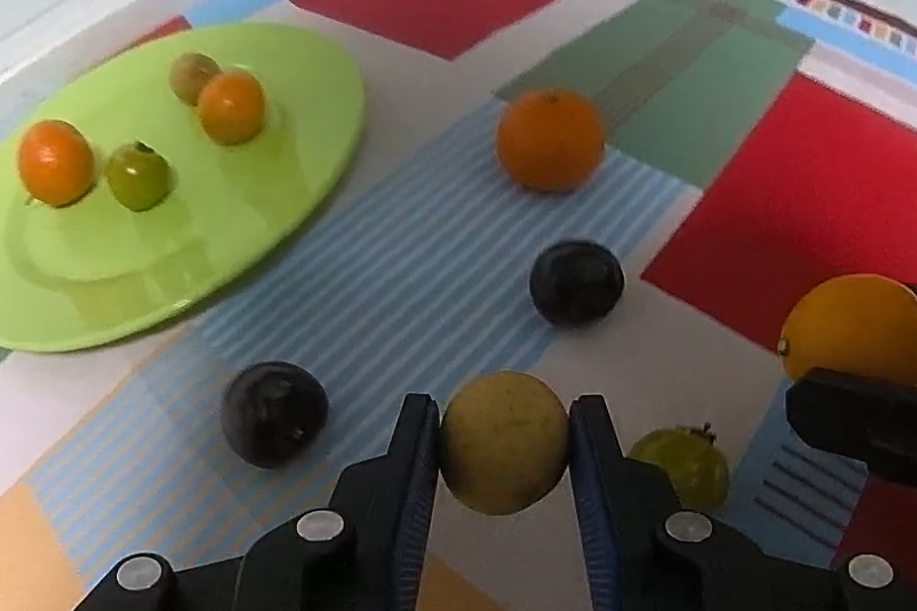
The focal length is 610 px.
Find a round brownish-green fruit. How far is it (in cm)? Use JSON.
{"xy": [501, 455], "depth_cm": 11.0}
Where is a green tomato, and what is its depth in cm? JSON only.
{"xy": [699, 473], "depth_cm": 13.4}
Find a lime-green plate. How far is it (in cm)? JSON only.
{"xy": [40, 276], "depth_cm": 19.7}
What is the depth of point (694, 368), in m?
0.180
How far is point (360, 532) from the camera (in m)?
0.082
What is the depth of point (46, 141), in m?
0.209
